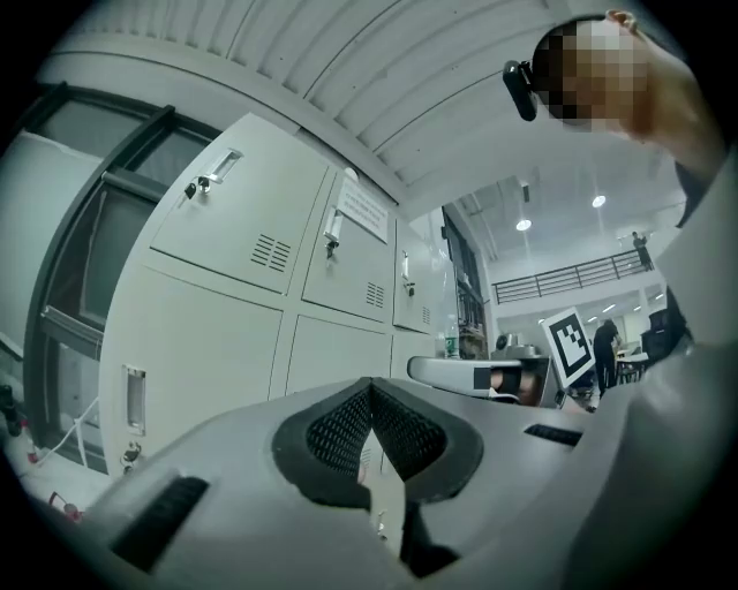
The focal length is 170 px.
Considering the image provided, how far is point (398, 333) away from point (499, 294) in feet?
20.970

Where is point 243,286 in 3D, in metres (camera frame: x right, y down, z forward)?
(-0.217, -0.011, 0.268)

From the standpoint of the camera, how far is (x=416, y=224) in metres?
1.896

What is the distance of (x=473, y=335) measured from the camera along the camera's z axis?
7.173ft

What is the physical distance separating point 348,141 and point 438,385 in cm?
161.9

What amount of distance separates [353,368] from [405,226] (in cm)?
58.7

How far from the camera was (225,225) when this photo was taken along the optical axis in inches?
9.99

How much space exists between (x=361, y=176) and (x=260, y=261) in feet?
4.619

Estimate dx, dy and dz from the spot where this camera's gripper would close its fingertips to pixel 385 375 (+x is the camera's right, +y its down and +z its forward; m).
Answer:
(0.040, 0.178, 0.351)

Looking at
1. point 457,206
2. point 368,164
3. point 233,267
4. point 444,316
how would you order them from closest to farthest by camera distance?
point 233,267
point 444,316
point 368,164
point 457,206

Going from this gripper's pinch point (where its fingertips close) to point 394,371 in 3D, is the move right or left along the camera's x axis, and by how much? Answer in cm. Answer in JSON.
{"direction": "right", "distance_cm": 7.1}

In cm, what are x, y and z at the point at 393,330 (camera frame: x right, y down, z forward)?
(7.7, 11.4, 52.3)

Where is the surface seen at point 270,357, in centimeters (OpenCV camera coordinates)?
(-17.4, 11.6, 27.7)

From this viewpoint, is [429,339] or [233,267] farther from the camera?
[429,339]

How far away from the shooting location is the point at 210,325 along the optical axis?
21.8 centimetres

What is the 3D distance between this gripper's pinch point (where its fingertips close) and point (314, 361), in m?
0.267

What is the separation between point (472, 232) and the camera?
14.235 ft

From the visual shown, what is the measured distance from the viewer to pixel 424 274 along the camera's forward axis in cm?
74.5

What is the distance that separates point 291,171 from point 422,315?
0.638 meters

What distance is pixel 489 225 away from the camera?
14.076 ft

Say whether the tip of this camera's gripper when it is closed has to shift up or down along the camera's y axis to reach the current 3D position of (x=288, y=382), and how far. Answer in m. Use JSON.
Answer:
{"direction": "down", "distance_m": 0.113}

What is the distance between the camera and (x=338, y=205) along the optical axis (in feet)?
1.490

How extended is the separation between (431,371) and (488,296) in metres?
5.911

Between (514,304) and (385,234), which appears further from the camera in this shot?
(514,304)

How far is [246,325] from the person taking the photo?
0.259m

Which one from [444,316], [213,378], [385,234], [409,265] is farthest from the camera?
[444,316]

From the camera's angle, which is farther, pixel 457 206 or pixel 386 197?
pixel 457 206
